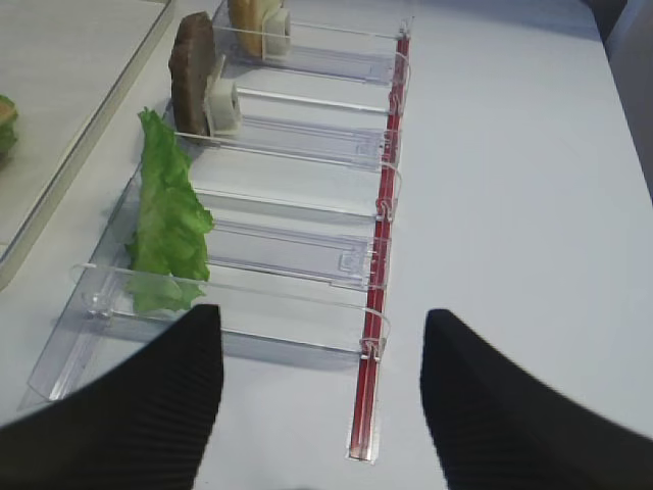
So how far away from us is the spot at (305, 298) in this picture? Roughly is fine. 0.32 m or so.
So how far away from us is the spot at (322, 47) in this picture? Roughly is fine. 0.48 m or so.
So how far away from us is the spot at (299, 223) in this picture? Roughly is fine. 0.36 m or so.
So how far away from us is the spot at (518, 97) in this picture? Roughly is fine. 0.45 m or so.
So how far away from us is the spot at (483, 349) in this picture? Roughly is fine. 0.10 m or so.
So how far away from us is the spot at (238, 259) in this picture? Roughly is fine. 0.34 m or so.
